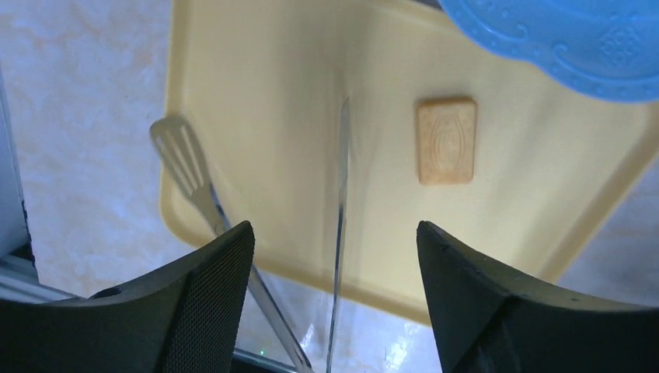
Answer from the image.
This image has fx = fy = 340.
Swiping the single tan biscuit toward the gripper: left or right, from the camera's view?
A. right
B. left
B
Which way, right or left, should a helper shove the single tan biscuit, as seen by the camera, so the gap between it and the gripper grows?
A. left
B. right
B
